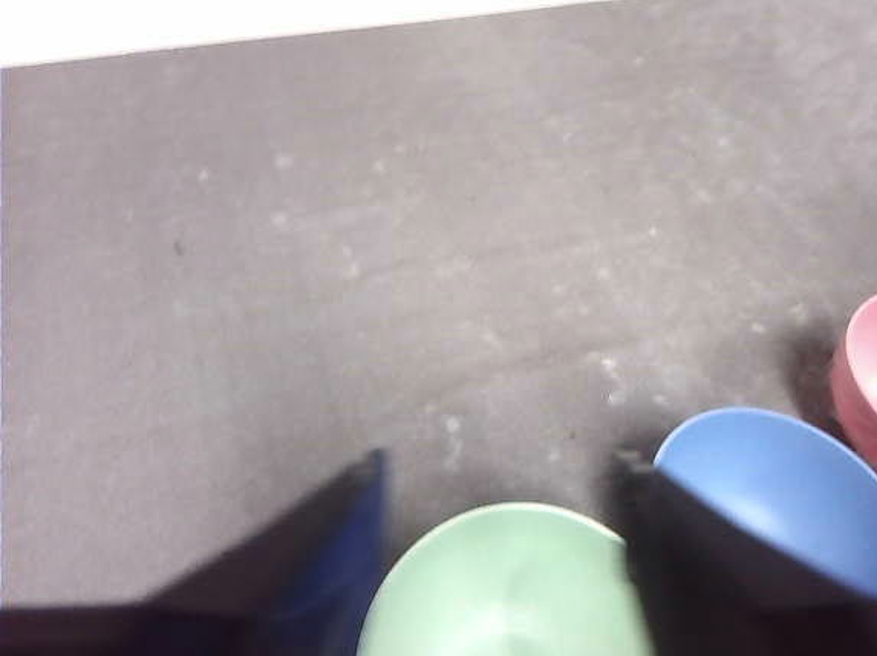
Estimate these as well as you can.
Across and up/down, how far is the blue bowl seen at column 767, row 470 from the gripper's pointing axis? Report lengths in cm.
16.2 to the right, 15.7 down

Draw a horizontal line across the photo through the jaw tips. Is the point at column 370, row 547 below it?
yes

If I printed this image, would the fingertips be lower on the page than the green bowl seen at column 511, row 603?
no

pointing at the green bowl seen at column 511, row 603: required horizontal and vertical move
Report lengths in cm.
0.6 to the right, 20.2 down

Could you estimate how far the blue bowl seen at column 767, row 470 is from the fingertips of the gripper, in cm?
33.9

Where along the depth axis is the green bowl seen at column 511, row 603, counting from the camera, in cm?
38.1

